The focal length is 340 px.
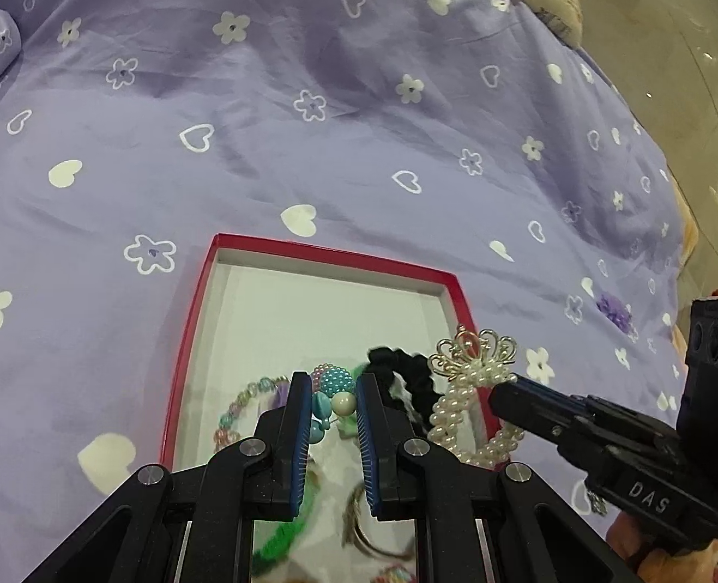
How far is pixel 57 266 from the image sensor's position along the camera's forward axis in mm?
172

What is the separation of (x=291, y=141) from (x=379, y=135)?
0.121 meters

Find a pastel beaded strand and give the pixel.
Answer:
(332, 382)

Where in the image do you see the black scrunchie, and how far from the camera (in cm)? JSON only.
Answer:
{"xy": [405, 370], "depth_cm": 21.2}

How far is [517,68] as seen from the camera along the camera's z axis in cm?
40.9

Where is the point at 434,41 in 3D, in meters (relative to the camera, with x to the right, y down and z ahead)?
(0.112, -0.345, 0.365)

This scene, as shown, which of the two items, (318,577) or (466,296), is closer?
(318,577)

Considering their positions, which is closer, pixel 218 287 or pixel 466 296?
pixel 218 287

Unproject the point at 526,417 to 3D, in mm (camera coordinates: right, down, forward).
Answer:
(82, 59, 140)

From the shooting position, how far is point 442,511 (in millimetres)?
58

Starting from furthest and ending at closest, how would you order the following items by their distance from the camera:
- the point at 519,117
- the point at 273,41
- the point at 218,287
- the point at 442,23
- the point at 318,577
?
1. the point at 519,117
2. the point at 442,23
3. the point at 273,41
4. the point at 218,287
5. the point at 318,577

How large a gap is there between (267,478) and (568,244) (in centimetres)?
60.0

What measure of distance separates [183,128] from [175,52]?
0.107m

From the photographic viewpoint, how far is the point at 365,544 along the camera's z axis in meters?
0.157

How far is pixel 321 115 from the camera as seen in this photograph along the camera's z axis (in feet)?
1.187

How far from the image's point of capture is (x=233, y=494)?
0.195 feet

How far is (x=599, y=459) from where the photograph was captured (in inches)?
3.87

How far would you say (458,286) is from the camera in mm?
293

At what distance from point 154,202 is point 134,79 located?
18.7cm
